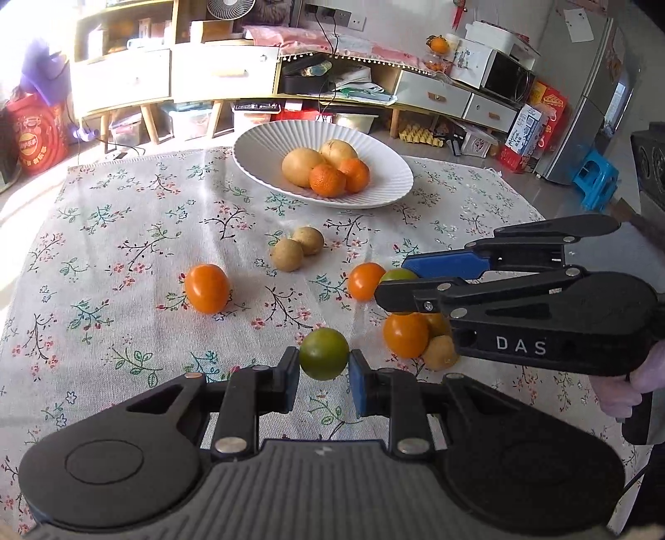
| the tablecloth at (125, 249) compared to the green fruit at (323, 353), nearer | The green fruit |
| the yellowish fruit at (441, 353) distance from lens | 0.21 m |
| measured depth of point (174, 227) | 0.26 m |
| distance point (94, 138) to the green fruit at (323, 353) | 1.24 m |
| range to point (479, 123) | 1.39 m |
